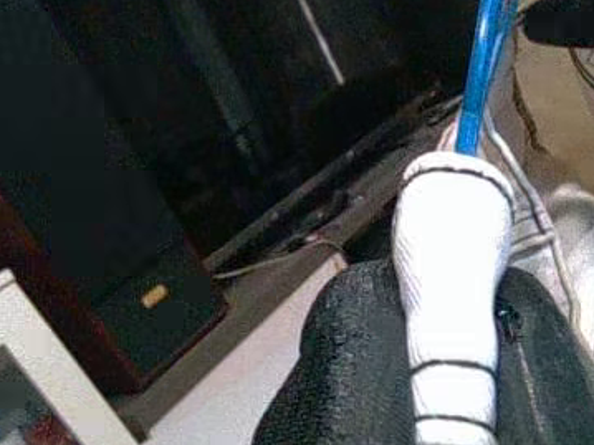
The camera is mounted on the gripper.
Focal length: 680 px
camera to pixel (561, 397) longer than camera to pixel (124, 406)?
no
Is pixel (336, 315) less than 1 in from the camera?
no
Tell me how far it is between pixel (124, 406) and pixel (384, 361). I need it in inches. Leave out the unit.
43.2
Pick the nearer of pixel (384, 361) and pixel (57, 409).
pixel (384, 361)
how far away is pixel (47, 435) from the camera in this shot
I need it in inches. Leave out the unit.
39.5
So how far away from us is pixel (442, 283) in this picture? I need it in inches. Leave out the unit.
2.9
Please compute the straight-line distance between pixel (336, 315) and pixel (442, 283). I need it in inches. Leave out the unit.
0.5
